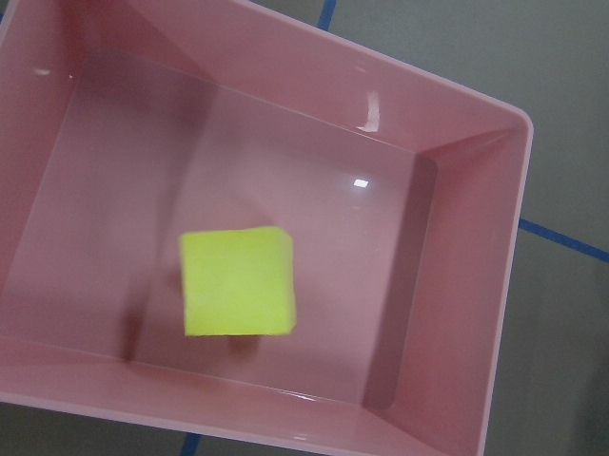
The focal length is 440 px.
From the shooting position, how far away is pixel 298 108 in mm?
369

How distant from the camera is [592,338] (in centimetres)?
43.1

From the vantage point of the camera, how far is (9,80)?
0.242 meters

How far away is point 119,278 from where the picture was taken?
1.062 ft

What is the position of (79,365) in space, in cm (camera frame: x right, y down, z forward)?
(-14.8, 8.9, 28.9)

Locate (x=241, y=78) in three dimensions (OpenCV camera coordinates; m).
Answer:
(-0.049, -0.118, 0.343)

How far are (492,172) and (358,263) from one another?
0.127m

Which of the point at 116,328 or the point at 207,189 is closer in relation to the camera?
the point at 116,328

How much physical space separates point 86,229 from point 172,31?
0.504ft

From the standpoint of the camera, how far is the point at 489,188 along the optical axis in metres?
0.332

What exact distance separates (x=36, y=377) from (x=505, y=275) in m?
0.291

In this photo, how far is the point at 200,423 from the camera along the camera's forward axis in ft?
0.781

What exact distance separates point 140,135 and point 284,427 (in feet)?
0.769

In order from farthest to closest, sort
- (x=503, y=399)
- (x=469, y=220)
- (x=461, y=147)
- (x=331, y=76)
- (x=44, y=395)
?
(x=503, y=399) > (x=461, y=147) > (x=469, y=220) > (x=331, y=76) > (x=44, y=395)

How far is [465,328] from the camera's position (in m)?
0.313

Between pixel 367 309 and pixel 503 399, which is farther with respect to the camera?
pixel 503 399

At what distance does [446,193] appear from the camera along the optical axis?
0.386 metres

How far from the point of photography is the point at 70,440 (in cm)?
30.5

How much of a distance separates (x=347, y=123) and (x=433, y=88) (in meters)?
0.090

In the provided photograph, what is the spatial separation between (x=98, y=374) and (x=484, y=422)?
0.245 m

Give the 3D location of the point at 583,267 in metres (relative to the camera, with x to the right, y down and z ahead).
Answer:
(0.277, 0.037, 0.437)

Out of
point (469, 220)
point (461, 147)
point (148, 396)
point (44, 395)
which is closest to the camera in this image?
point (44, 395)

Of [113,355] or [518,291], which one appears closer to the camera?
[113,355]
